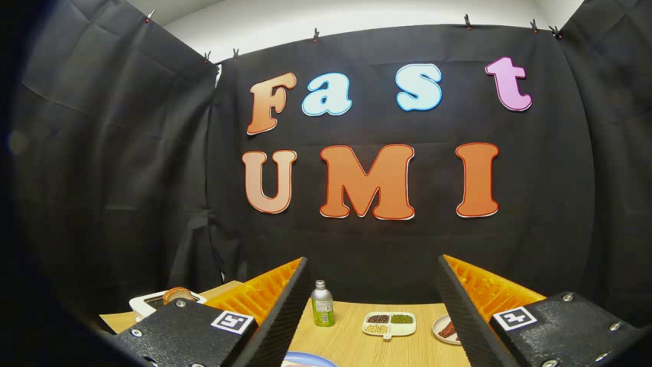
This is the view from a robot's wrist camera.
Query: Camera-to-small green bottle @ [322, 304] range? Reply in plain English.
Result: It's about 0.650 m away.
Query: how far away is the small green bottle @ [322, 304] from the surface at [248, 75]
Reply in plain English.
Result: 1.278 m
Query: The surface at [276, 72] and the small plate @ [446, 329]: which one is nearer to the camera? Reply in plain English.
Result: The small plate @ [446, 329] is closer.
